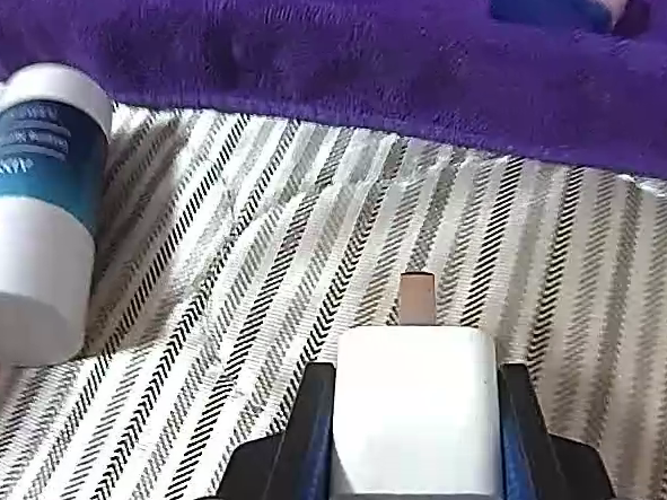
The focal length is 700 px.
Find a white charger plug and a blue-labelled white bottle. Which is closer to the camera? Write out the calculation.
White charger plug: pixel (415, 400), depth ≈ 10.1 cm
Blue-labelled white bottle: pixel (20, 262), depth ≈ 13.2 cm
Compare the depths: 10.1 < 13.2
Closer: white charger plug
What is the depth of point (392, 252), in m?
0.166
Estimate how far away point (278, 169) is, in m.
0.184
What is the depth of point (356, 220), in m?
0.171
